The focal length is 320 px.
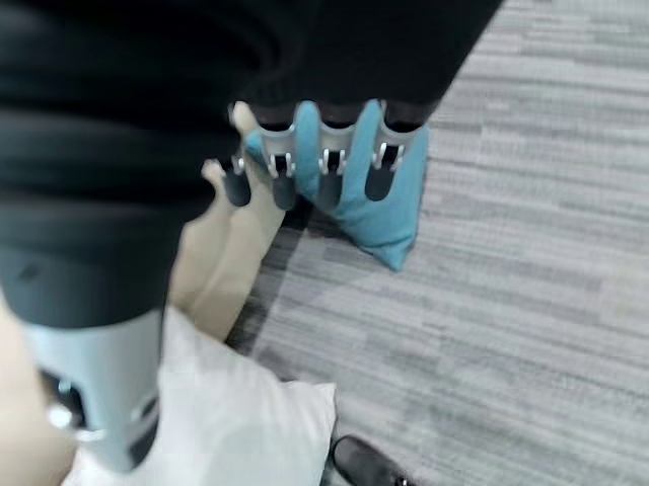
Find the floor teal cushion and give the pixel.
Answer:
(365, 203)

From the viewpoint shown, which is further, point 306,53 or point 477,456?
point 477,456

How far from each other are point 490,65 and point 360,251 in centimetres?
59.7

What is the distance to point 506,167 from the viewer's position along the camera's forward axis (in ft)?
2.24

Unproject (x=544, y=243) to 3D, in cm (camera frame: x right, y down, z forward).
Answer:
(44.1, -2.8, 60.3)

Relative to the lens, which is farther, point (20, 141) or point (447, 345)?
point (447, 345)

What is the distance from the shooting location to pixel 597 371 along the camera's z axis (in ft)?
1.66

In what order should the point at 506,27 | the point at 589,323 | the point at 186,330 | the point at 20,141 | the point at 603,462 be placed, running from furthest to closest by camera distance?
the point at 506,27
the point at 589,323
the point at 603,462
the point at 186,330
the point at 20,141

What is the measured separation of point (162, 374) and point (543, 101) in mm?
922

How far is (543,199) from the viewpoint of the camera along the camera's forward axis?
2.088 feet

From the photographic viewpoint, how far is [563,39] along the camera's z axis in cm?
78.4

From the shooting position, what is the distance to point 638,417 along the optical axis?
46.9 cm

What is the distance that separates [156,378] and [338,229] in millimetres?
651

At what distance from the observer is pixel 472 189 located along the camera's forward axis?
0.68 metres

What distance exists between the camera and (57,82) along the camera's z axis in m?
0.04

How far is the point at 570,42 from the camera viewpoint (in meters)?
0.78

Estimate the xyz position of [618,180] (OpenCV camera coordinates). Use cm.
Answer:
(60.2, -15.2, 62.0)

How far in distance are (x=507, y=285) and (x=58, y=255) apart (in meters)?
0.67
